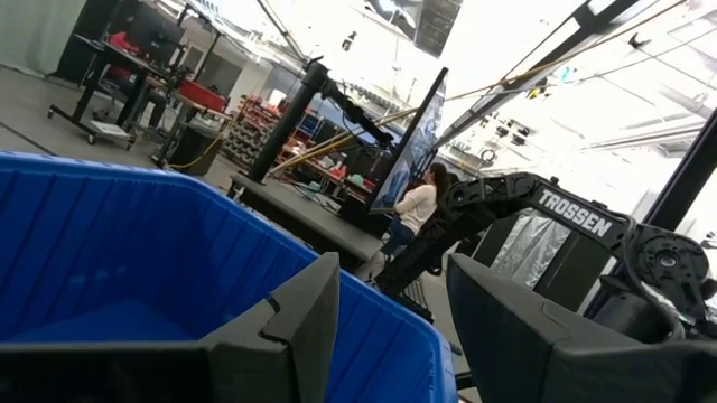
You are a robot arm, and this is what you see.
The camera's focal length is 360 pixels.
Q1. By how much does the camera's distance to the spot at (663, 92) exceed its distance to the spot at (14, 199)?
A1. About 2.70 m

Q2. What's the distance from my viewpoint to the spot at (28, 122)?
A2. About 3.16 m

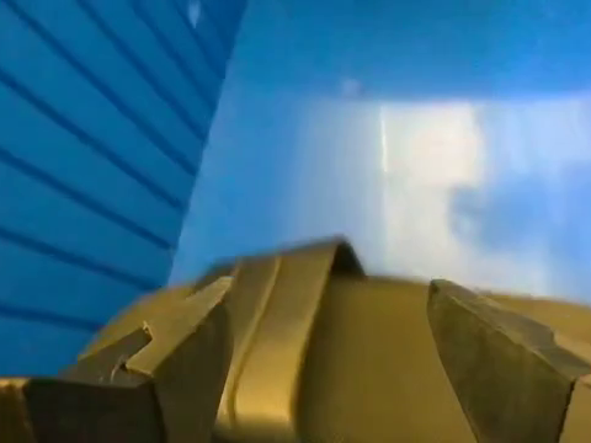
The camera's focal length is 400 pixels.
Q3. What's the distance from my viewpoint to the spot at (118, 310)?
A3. About 0.24 m

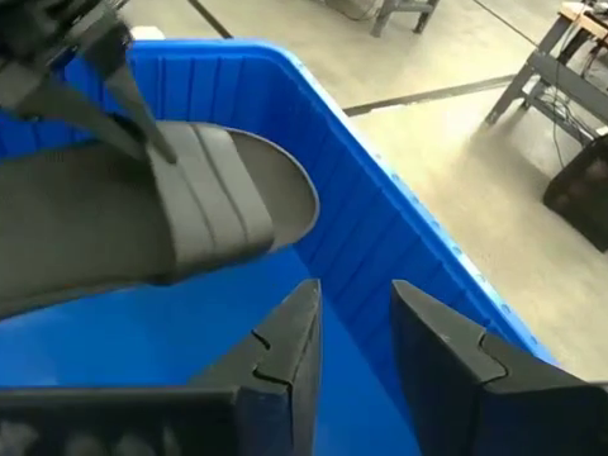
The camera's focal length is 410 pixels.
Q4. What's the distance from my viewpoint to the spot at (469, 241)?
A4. About 2.05 m

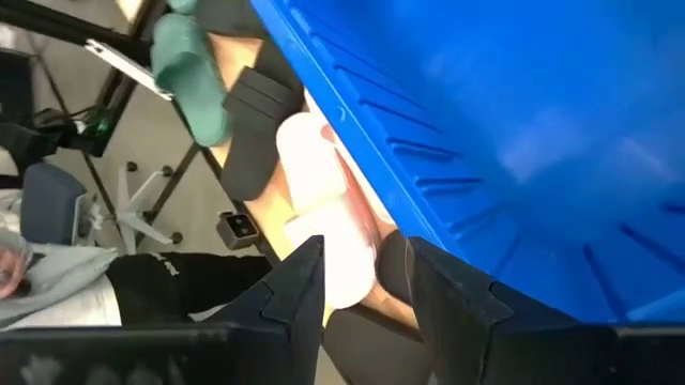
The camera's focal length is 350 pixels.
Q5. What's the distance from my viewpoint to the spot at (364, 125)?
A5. About 0.21 m

